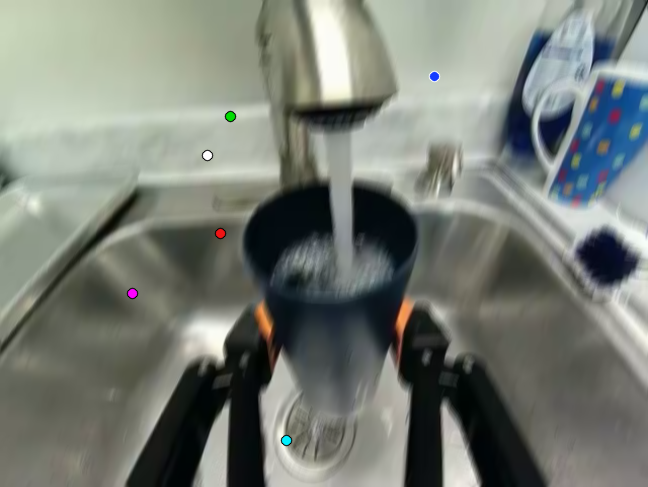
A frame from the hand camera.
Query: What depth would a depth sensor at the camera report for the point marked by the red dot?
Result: It's 13.5 inches away.
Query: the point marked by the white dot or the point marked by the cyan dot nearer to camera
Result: Should be the point marked by the cyan dot.
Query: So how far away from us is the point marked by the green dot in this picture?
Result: It's roughly 14.2 inches from the lens.
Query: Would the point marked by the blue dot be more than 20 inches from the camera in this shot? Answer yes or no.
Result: No
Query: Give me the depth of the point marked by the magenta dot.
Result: About 13.4 inches from the camera.
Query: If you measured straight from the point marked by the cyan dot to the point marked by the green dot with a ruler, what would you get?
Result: The distance is about 18.5 inches.
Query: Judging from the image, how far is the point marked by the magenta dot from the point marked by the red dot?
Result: Just about 5.9 inches.
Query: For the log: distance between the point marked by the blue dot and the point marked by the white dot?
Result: Best guess: 14.6 inches.
